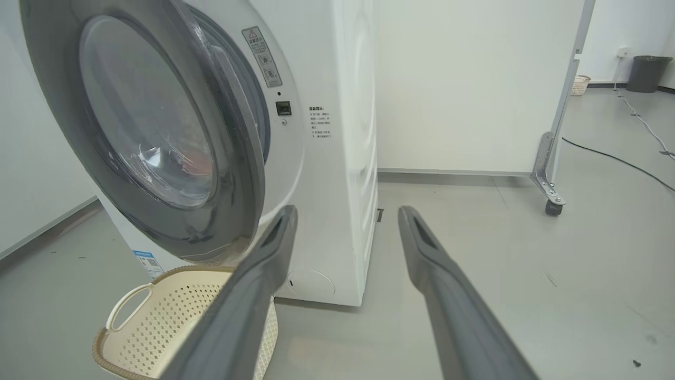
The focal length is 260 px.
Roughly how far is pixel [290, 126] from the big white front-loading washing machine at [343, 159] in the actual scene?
Roughly 3 inches
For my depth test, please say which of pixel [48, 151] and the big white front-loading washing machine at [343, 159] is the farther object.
Pixel [48, 151]
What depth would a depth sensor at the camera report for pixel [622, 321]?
Roughly 18 inches
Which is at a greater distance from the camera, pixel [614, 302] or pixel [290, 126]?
Pixel [614, 302]
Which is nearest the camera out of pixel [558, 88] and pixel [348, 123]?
Pixel [348, 123]
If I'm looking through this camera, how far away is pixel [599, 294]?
Roughly 20 inches
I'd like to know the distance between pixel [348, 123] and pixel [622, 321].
Roughly 24 inches
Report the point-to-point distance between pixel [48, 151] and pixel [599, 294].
Roughly 61 inches
